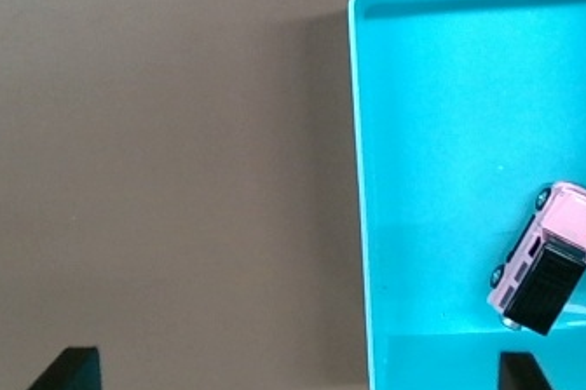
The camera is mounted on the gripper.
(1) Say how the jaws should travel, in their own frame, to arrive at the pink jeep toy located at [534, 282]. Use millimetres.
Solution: 160 mm to the right, 112 mm down, 360 mm forward
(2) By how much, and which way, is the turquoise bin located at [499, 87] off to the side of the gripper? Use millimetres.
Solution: 141 mm to the right
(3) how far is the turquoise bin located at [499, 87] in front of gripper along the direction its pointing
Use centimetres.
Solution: Roughly 41.5 cm
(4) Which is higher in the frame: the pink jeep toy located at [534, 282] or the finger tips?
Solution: The pink jeep toy located at [534, 282]
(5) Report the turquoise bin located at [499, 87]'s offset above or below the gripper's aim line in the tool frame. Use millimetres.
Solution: 40 mm up
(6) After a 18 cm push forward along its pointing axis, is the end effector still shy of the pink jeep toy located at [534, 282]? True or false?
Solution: True
